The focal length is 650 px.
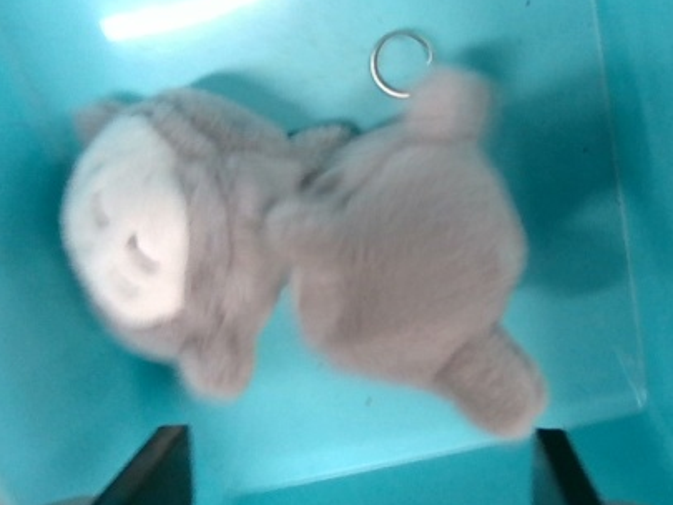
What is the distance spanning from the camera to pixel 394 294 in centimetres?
19.2

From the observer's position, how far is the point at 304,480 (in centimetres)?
33.6

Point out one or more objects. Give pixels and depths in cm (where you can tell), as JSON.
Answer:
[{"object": "grey plush toy", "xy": [306, 254], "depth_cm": 19.7}, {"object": "small metal ring", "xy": [399, 62]}]

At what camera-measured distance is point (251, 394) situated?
31.5cm

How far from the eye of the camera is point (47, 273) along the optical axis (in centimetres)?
25.6

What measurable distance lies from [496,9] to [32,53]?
0.175 metres

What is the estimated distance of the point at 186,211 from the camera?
0.198 m

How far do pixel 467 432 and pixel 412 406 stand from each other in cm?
3.2

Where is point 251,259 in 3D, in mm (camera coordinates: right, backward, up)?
(-26, -205, -2)

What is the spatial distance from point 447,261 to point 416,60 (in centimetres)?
9.2

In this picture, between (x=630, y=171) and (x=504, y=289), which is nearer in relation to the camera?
(x=504, y=289)

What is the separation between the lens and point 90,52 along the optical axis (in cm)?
25.0

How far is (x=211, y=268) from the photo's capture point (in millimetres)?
202

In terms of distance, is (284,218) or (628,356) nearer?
(284,218)

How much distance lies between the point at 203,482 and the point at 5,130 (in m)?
0.184

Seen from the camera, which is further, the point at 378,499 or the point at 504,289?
the point at 378,499

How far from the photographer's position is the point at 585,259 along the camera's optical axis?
0.268m

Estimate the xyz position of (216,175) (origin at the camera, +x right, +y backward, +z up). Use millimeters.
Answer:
(-36, -203, 24)
